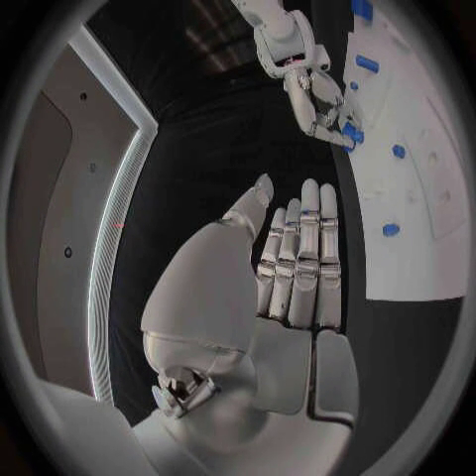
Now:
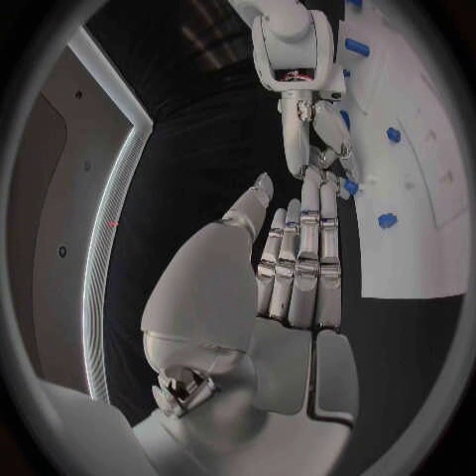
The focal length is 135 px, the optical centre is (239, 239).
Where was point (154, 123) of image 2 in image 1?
[159, 125]
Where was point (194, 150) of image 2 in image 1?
[200, 152]
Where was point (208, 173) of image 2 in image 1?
[214, 175]
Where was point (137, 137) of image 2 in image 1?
[142, 138]
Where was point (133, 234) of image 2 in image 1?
[139, 235]
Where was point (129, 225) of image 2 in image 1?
[135, 226]
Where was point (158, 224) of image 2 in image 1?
[164, 226]
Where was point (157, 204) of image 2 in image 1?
[163, 206]
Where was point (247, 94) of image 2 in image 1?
[252, 97]
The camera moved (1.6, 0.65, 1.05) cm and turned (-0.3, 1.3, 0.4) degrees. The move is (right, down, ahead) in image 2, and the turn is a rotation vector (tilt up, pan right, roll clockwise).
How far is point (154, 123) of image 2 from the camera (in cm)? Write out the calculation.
Same point in image 1: (159, 125)
Lens distortion: too large to triangulate
Estimated depth ≈ 113.8 cm
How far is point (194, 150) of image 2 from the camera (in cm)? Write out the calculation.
Same point in image 1: (200, 152)
Lens distortion: too large to triangulate
Estimated depth ≈ 86.6 cm
